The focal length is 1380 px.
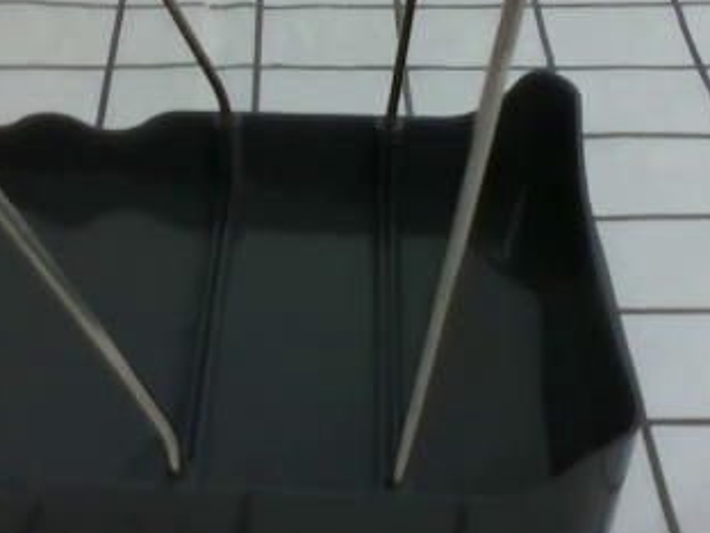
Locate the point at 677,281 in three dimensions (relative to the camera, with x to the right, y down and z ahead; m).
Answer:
(0.088, 0.004, 0.380)

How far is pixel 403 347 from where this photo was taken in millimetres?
353

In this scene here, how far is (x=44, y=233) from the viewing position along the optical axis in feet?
1.252

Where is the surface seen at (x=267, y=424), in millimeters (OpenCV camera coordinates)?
(-21, 38, 332)

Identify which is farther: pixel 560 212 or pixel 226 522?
pixel 560 212

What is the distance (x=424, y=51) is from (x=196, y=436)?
0.603 ft

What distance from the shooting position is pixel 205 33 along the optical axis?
1.531 ft

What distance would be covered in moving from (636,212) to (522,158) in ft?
0.134

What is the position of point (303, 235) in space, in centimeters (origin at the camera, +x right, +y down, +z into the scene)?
(-1.4, -0.9, 38.4)

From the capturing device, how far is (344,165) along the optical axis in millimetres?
393

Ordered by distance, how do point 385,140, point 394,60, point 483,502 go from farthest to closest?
1. point 394,60
2. point 385,140
3. point 483,502

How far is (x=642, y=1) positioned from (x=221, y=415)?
0.241 meters

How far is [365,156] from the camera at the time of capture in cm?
39.2

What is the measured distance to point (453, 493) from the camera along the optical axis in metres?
0.318

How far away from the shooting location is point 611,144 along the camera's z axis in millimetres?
425

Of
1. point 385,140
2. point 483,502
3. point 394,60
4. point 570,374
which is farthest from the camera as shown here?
point 394,60

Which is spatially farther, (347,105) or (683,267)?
(347,105)

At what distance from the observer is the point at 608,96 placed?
1.459 feet

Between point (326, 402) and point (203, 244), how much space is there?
68 millimetres

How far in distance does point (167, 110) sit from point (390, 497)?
0.188 meters

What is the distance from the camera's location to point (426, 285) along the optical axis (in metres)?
0.371

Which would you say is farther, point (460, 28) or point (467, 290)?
point (460, 28)

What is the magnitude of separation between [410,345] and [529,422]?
0.038 m
